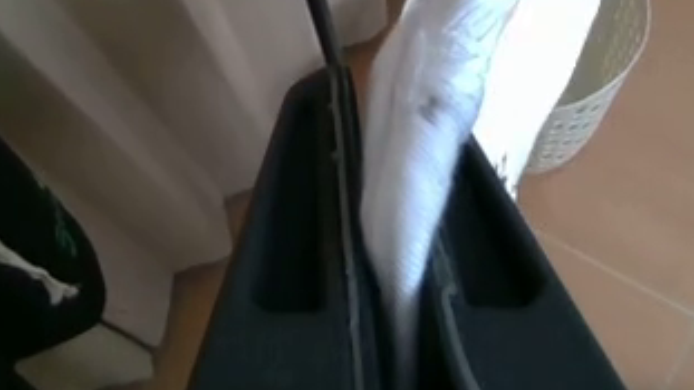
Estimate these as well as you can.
The estimated depth of the spot at (683, 348) from the camera is 1.24 m.
As the crow flies, the spot at (683, 348) to the spot at (672, 203) is 0.26 m.
Straight-line distance, the spot at (367, 34) to the spot at (5, 286): 1.10 m.
Of the spot at (213, 139) and the spot at (367, 34), the shallower in depth is the spot at (213, 139).
Between the spot at (195, 1) and the spot at (5, 286), the one more in the foreground is the spot at (5, 286).
